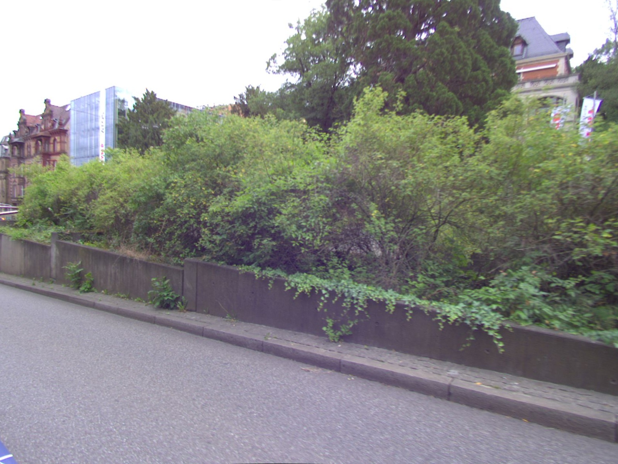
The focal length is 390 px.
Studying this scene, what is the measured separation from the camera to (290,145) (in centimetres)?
562

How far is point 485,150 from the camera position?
18.0 feet

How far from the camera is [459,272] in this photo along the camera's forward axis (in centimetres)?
563

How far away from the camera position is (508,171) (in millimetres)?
4932

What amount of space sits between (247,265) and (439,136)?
357 centimetres

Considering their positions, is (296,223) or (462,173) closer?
(462,173)

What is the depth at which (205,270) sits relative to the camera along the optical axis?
20.4 ft

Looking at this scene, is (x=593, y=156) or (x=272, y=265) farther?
(x=272, y=265)

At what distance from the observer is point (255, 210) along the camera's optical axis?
21.2 feet

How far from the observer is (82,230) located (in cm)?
1137

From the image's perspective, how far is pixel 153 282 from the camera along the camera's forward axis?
7153mm

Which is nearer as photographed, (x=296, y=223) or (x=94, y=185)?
(x=296, y=223)

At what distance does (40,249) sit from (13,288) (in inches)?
50.2

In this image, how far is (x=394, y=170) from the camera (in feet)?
19.5

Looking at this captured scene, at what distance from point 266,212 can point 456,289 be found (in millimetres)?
2862

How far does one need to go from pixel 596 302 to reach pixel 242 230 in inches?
204

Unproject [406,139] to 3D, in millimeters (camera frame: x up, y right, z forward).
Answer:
(1382, 1482, 6071)

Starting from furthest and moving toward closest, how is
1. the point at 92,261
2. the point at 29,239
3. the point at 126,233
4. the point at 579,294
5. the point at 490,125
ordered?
the point at 29,239 → the point at 126,233 → the point at 92,261 → the point at 490,125 → the point at 579,294

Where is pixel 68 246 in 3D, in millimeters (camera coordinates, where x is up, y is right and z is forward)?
(-371, -6240, 9557)

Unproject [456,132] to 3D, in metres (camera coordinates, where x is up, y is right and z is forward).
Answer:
(1.49, 2.26, 6.15)

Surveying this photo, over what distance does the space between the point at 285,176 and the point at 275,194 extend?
32 centimetres

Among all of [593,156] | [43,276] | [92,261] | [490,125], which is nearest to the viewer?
[593,156]

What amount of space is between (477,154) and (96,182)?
31.6 ft
